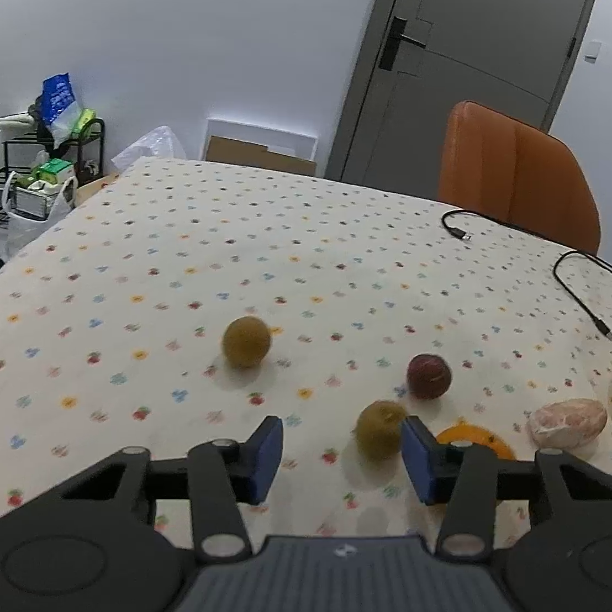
In a mirror-image copy of this picture, where would the brownish-yellow round fruit at 245,339 be relative to the dark red fruit at 430,376: right or left?
A: left
B: right
B

To set a block down between the dark red fruit at 430,376 and the brownish-yellow round fruit at 245,339 in the image, which side of the brownish-yellow round fruit at 245,339 should it go on, right or left?
A: right
B: left
A

